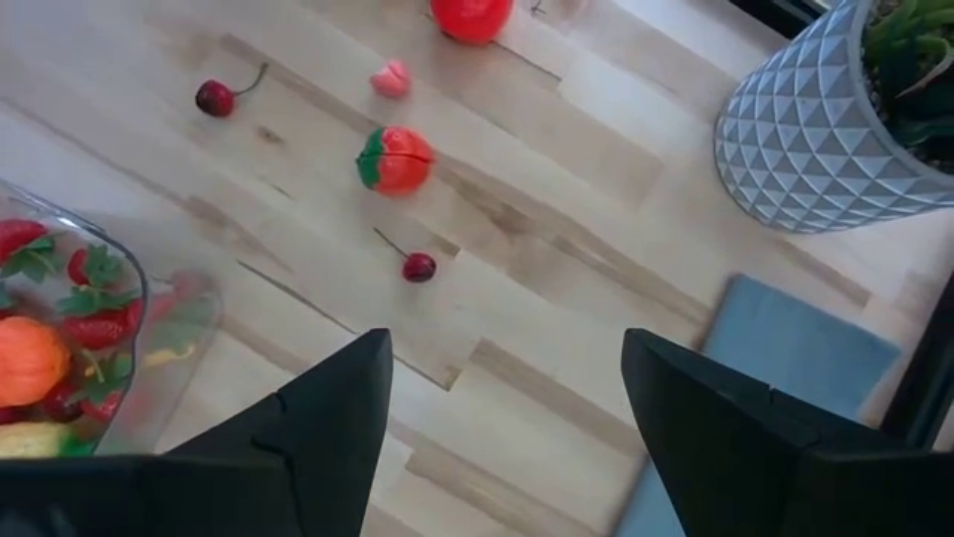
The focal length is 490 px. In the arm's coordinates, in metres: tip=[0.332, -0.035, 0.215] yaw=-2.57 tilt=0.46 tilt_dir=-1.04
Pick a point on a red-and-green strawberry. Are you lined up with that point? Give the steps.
Red-and-green strawberry: pixel (27, 245)
Spot straight below the gripper: (482, 325)
Offset right in the picture ≈ -0.279 m
Offset up in the picture ≈ 0.050 m
Picture right, in the arm's axes = (cos(yaw), sin(yaw)) = (cos(-2.57), sin(-2.57)) = (-0.841, -0.541)
Picture up, in the arm's axes = (-sin(yaw), cos(yaw)) = (0.541, -0.841)
Move = offset right · picture right + offset up · picture up = -0.279 · (-0.841, -0.541) + 0.050 · (0.541, -0.841) = (0.262, 0.109) m
Goal = tip + move = (0.332, -0.035) + (0.262, 0.109) = (0.594, 0.074) m
Distance to move = √(0.262² + 0.109²) = 0.284 m
Lined up (within 0.02 m)? 0.284 ≥ 0.02, so no
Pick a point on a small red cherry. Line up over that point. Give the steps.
Small red cherry: pixel (419, 269)
Spot straight below the gripper: (482, 325)
Offset right in the picture ≈ -0.041 m
Offset up in the picture ≈ 0.037 m
Picture right, in the arm's axes = (cos(yaw), sin(yaw)) = (cos(-2.57), sin(-2.57)) = (-0.841, -0.541)
Picture up, in the arm's axes = (-sin(yaw), cos(yaw)) = (0.541, -0.841)
Move = offset right · picture right + offset up · picture up = -0.041 · (-0.841, -0.541) + 0.037 · (0.541, -0.841) = (0.054, -0.009) m
Goal = tip + move = (0.332, -0.035) + (0.054, -0.009) = (0.386, -0.044) m
Distance to move = √(0.054² + (-0.009)²) = 0.055 m
Lined up before the move (within 0.02 m)? 0.055 ≥ 0.02, so no
